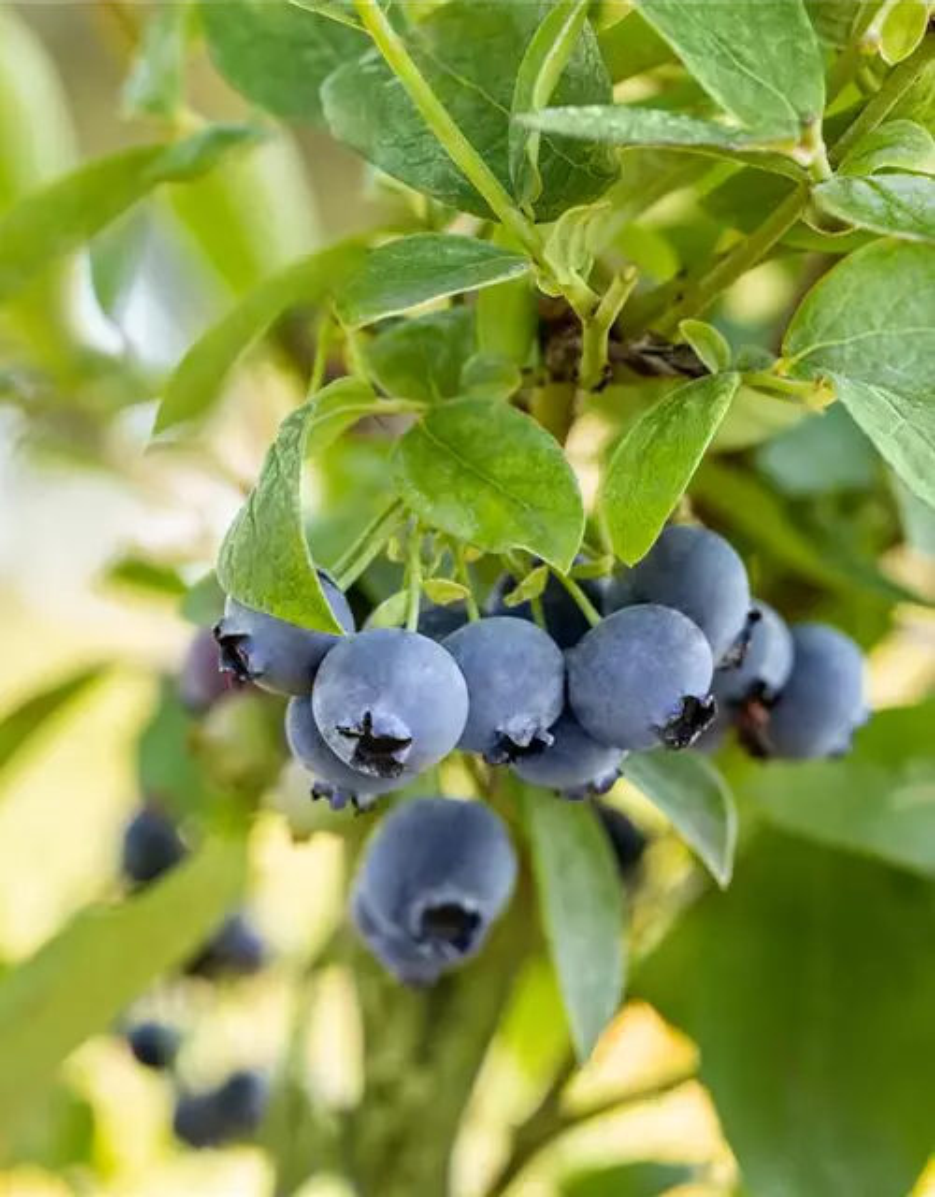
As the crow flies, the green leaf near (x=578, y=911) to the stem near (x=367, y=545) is 6 centimeters.
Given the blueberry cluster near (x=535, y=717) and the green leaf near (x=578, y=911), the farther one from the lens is the green leaf.
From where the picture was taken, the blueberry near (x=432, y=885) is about 23 centimeters away.
